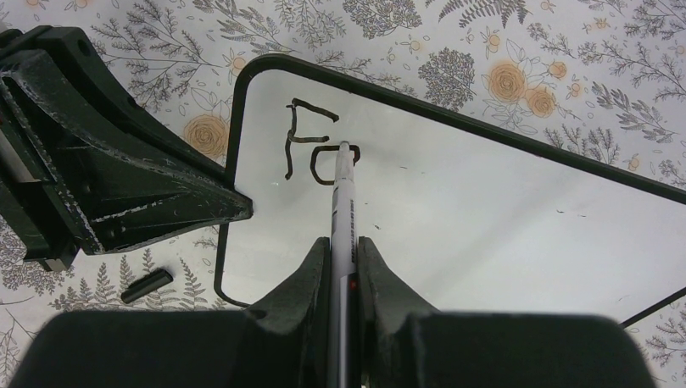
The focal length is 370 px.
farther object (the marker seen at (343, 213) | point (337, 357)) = marker seen at (343, 213)
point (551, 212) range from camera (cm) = 20
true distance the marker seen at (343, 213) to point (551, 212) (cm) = 13
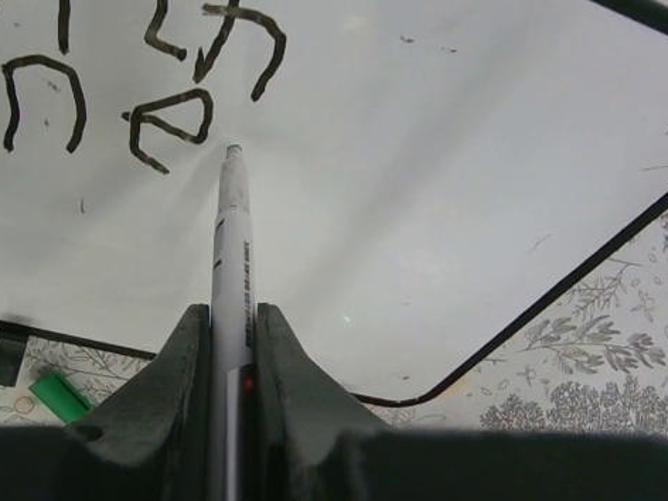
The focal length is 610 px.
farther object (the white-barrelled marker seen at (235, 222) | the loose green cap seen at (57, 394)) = loose green cap
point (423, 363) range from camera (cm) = 30
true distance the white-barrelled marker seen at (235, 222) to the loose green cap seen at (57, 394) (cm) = 17
